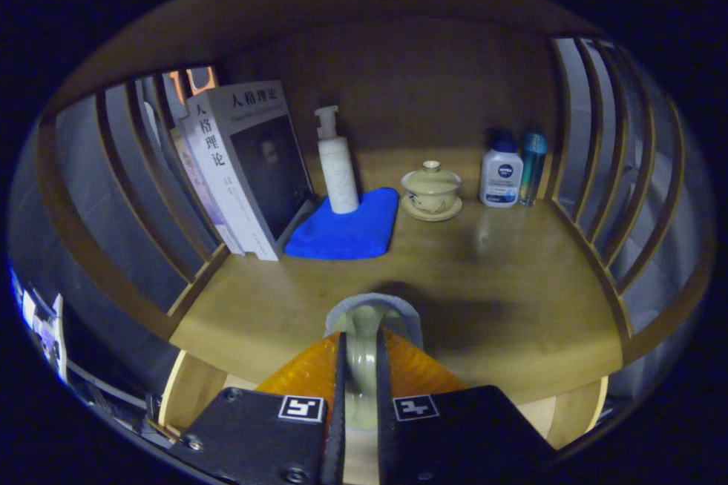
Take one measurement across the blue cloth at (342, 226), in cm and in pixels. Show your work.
Physical size ~ 13.5 cm
Edge pixels: (293, 233), (394, 220)
Size in the image = sqrt((394 - 293)**2 + (233 - 220)**2) = 102 px
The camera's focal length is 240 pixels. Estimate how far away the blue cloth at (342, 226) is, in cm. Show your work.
Distance from the camera = focal length * physical size / size in the image = 240 * 13.5 / 102 = 31.8 cm
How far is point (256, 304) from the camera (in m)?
0.248
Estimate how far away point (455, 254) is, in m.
0.270
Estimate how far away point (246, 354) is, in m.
0.193
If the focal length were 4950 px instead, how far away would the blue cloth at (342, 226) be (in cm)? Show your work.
Distance from the camera = focal length * physical size / size in the image = 4950 * 13.5 / 102 = 655.1 cm
